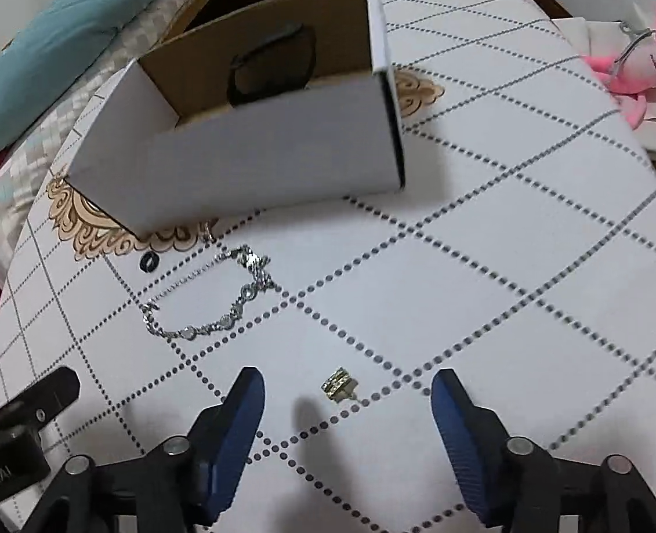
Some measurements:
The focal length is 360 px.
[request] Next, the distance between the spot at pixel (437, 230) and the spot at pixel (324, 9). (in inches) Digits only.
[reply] 6.2
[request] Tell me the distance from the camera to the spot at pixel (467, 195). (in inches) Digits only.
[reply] 6.4
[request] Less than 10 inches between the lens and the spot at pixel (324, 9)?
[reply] yes
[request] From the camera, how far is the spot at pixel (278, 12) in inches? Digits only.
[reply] 7.3
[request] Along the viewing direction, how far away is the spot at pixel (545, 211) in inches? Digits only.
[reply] 5.8
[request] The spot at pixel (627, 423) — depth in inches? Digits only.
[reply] 3.8
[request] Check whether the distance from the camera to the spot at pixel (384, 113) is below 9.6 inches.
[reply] yes
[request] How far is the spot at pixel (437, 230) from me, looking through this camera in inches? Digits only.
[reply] 6.3
